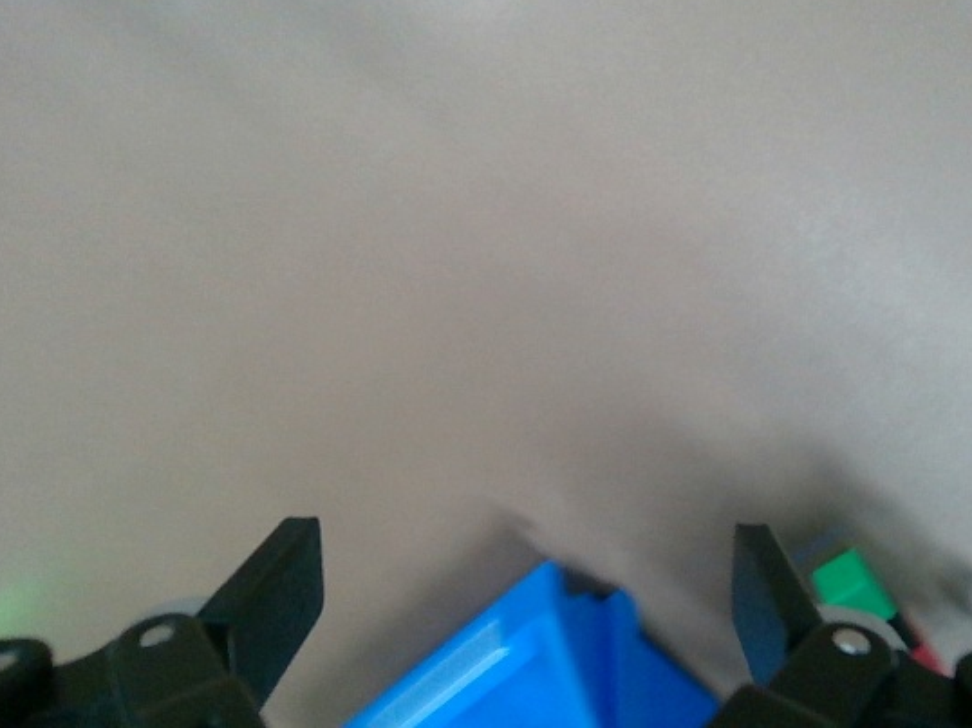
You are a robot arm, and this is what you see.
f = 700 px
I'm the arm. In my wrist camera, how far is the blue plastic bin at <553, 656> above or below where I'm pointing? 0.161 m down.
What's the forward offset of the blue plastic bin at <553, 656> from the fingertips along the tool axis? Looks like 0.221 m.
